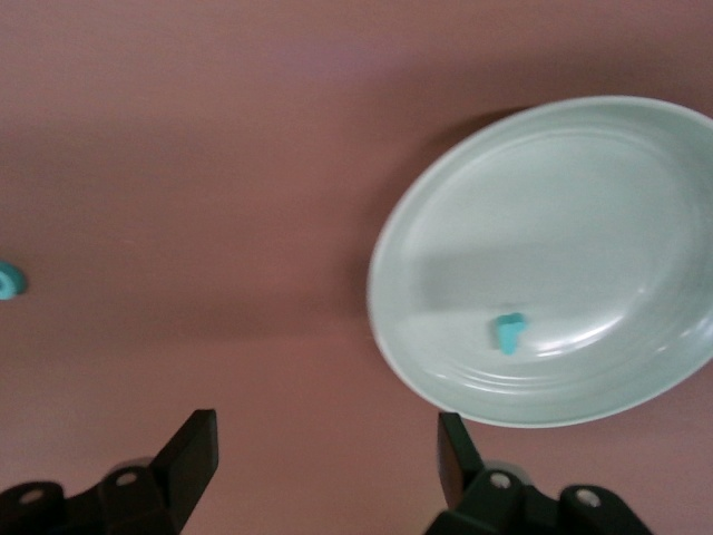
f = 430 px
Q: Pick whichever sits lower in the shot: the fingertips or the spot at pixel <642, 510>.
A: the spot at pixel <642, 510>
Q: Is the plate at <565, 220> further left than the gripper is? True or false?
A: false
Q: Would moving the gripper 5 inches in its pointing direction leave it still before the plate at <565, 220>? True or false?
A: false
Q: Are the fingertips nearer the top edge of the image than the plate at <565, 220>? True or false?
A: false
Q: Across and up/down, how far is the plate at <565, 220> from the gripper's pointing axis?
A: right: 4.7 inches, then up: 3.1 inches
